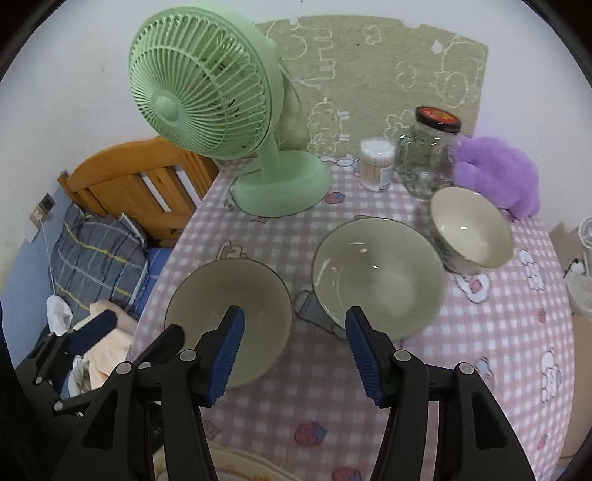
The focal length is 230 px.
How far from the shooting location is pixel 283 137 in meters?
0.409

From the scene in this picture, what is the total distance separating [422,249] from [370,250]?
0.180ft

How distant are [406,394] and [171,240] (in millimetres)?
927

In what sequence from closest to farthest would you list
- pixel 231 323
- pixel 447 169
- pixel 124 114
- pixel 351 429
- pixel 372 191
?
pixel 231 323 → pixel 351 429 → pixel 447 169 → pixel 372 191 → pixel 124 114

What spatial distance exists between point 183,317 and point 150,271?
2.112 feet

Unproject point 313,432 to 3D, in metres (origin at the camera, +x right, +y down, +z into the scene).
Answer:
(0.020, 0.177, 0.174)

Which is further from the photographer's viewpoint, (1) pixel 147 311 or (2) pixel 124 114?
(2) pixel 124 114

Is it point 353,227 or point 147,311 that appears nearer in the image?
point 353,227

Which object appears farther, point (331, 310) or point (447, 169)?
point (447, 169)

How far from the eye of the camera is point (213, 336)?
0.089 m

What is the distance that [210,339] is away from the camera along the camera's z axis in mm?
87

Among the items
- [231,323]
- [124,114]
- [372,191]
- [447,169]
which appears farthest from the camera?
[124,114]

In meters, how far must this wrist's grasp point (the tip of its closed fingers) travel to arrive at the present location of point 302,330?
0.122

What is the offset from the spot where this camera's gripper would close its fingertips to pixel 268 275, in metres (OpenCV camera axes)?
(-0.024, -0.017, 0.076)

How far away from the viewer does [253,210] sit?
35.2cm

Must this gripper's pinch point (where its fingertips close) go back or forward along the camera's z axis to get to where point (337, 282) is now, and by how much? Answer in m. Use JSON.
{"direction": "forward", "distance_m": 0.093}

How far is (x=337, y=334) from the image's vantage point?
0.232 m

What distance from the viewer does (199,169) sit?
470mm

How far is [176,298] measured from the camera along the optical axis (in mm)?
205

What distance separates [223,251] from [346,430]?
0.278 meters

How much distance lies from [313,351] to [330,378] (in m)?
0.035

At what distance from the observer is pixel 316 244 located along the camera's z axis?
0.304 m

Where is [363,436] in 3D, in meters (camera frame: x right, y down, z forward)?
(0.068, 0.180, 0.163)

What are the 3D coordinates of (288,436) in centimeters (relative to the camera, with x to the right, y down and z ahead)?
(-0.6, 18.3, 17.5)

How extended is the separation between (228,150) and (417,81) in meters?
0.318

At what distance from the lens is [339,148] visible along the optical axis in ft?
1.326

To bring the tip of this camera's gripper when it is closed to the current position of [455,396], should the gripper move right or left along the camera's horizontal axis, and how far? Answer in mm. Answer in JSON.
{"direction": "right", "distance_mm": 53}
